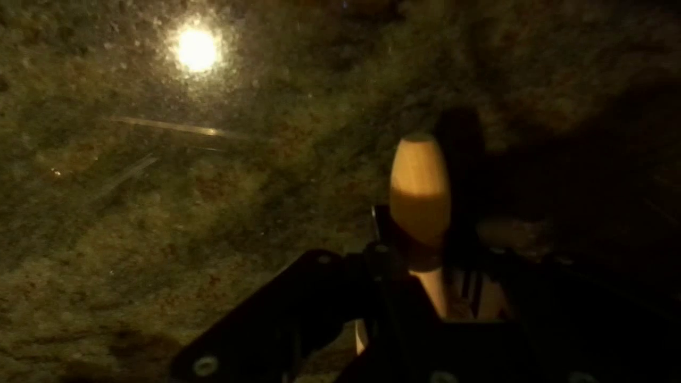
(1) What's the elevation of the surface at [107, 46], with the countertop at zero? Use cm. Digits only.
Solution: 0.0
